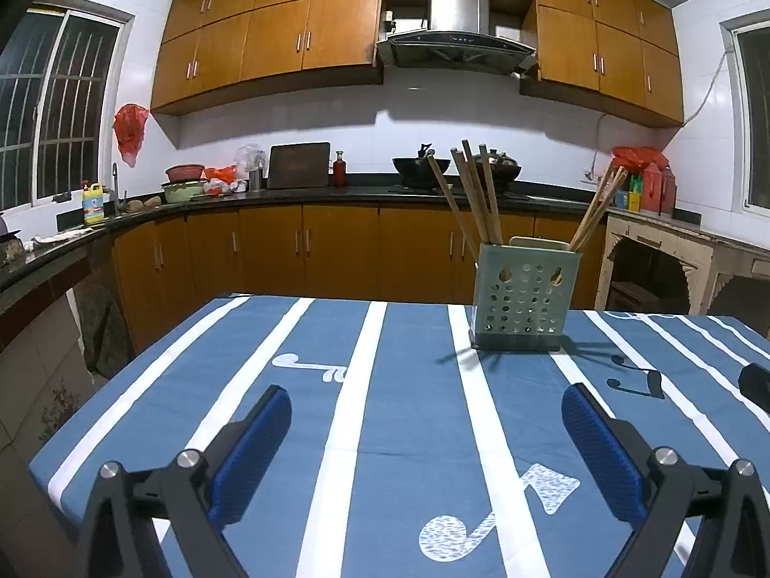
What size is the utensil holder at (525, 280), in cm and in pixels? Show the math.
True size ≈ 15.7 cm
Opposite edges: (518, 350), (531, 238)
Size in pixels = sqrt((531 - 518)^2 + (350 - 238)^2) = 113 px
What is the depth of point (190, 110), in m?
1.658
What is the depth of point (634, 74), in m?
1.401
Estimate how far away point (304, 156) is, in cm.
187.8
